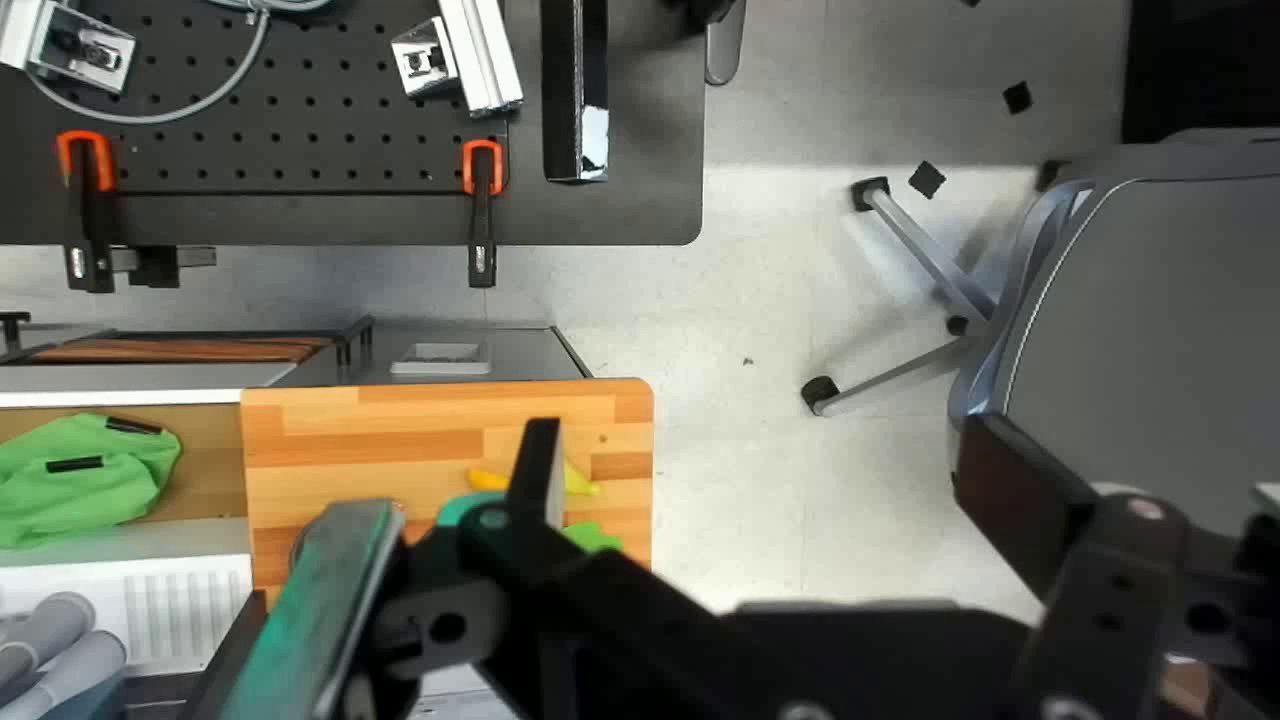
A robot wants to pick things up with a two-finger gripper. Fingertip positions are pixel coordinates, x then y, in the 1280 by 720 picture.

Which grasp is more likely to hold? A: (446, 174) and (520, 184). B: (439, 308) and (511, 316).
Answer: A

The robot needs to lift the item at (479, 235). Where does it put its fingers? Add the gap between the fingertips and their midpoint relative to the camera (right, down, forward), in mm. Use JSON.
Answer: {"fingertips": [[456, 213], [507, 215]], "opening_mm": 37, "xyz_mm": [-118, -109, 550]}

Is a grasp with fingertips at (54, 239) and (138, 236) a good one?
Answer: Yes

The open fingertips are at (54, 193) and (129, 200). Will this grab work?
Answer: Yes

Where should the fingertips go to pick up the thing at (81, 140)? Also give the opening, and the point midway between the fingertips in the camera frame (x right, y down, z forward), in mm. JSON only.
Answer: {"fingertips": [[63, 209], [125, 211]], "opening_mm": 38, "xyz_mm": [-372, -102, 503]}

